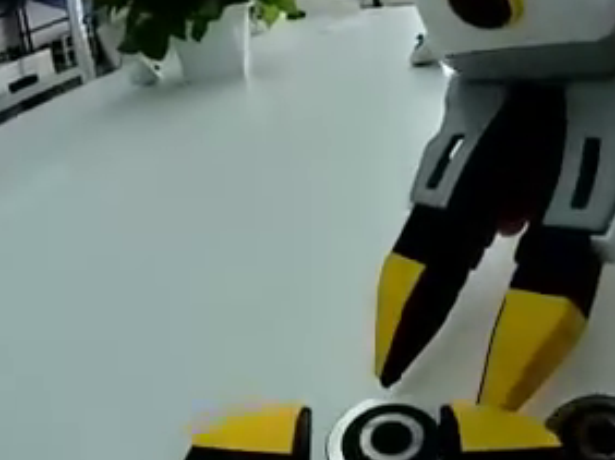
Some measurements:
### How far away does the spot at 304,321 sit from the point where this was shot?
From the lens, the spot at 304,321 is about 21.6 centimetres away.

### I need the actual distance from the spot at 539,299 to the spot at 507,62, not the on-screen one.
Between the spot at 539,299 and the spot at 507,62, the distance is 8.8 centimetres.

### depth check: the spot at 507,62 vs the spot at 539,299, which is farther
Given the spot at 507,62 and the spot at 539,299, the farther one from the lens is the spot at 507,62.

### camera to the spot at 465,312 distance pls
The depth of the spot at 465,312 is 20.1 centimetres.

### quick check: the spot at 517,450 or the spot at 190,277 closer to cam?
When the spot at 517,450 and the spot at 190,277 are compared by distance to the camera, the closer is the spot at 517,450.

### Checking: how far is the spot at 613,312 from my camera right now?
Measured from the camera, the spot at 613,312 is 17.6 centimetres away.

### How much distance lies between the spot at 304,321 and the spot at 613,312, point to point?
A string stretched from the spot at 304,321 to the spot at 613,312 would measure 14.7 centimetres.

